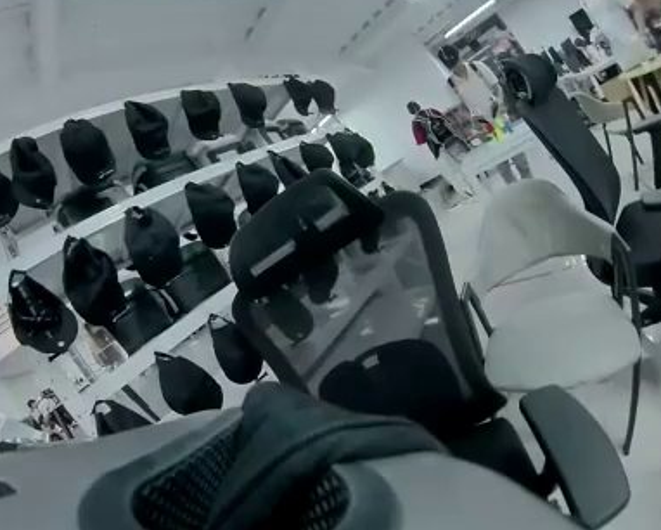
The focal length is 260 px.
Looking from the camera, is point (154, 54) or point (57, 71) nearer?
point (57, 71)

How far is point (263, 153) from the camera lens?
1122 mm

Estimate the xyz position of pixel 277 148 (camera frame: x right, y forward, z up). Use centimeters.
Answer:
(-23.2, 119.9, 56.9)

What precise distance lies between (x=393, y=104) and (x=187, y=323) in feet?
17.518

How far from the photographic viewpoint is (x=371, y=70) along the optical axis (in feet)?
14.358

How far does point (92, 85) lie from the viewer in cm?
112.5

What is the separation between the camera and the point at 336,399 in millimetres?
609

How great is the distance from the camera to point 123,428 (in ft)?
1.380

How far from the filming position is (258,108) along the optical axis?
1130mm

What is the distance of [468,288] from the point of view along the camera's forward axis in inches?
35.01

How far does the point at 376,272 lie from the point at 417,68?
5.320 meters

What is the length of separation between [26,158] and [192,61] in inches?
81.50

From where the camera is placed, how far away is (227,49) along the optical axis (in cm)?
201.7

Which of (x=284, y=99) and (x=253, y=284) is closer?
(x=253, y=284)

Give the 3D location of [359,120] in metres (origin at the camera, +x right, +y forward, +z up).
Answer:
(0.660, 4.905, 2.778)

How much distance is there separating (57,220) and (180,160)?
1.953ft

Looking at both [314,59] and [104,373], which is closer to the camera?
[104,373]

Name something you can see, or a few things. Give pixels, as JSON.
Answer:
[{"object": "strap", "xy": [270, 489]}]
